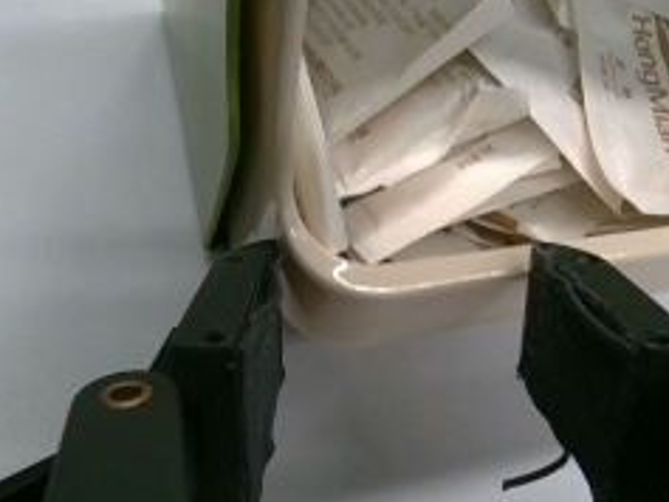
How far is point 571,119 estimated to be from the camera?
0.133 metres

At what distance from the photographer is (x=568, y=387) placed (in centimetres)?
8.6

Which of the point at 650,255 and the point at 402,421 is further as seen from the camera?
the point at 402,421

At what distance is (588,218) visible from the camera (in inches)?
5.06

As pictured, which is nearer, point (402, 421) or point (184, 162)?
point (402, 421)

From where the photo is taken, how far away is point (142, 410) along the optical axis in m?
0.066

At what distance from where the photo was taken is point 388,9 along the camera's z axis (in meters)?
0.137

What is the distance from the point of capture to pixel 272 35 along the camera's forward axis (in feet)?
0.293

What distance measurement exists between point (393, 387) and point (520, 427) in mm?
35

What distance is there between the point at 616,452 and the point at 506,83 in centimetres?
8.3

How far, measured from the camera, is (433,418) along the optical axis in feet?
0.508

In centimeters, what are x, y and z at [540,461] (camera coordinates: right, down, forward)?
(5.3, 5.4, 15.2)

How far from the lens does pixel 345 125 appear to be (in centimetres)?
12.7

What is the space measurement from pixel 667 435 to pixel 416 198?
0.068 meters

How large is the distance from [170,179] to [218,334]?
0.126 metres

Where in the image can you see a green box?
[207,71]

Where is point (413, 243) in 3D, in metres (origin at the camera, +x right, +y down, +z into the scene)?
(0.016, -0.001, 0.127)

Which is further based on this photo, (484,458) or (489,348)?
(489,348)
